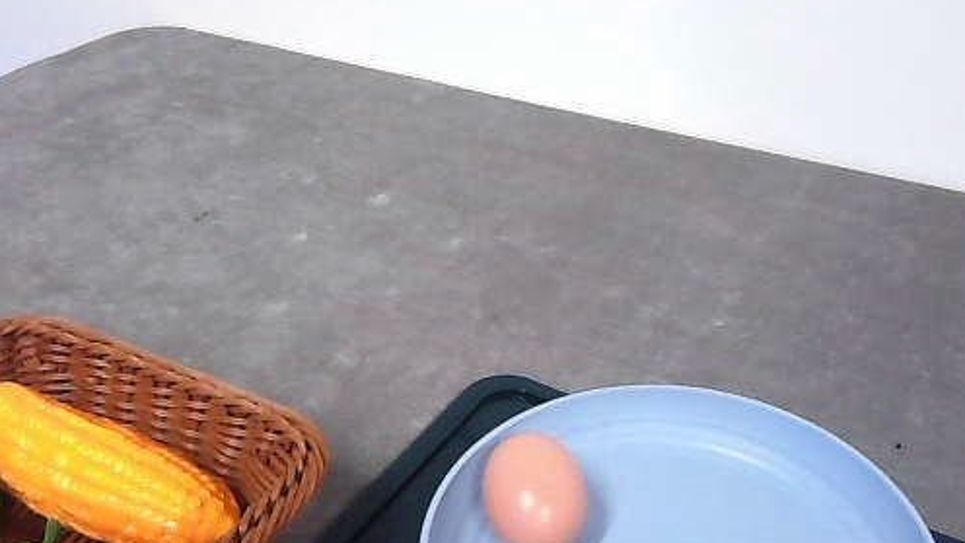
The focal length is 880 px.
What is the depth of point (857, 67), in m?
0.62
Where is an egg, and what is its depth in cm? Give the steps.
Location: (536, 499)
Endpoints: (483, 495), (586, 495)
Apparent span = 586 - 483 = 103 px
Actual span ≈ 4.2 cm
Depth = focal length · actual span / apparent span = 880 · 4.2 / 103 = 35.9 cm
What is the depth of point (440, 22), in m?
0.76
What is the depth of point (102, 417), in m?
0.40
